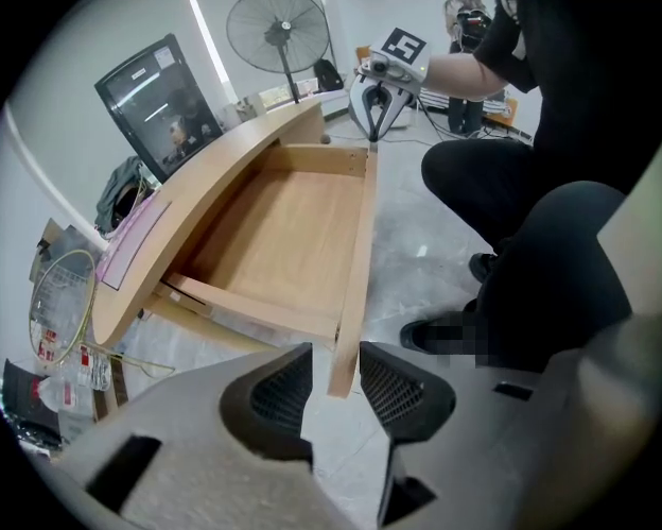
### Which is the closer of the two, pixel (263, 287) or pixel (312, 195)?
pixel (263, 287)

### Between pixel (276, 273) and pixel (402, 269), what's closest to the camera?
pixel (276, 273)

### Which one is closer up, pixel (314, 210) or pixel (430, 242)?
pixel (314, 210)

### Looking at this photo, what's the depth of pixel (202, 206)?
~16 cm

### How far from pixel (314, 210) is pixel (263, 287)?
~16 cm

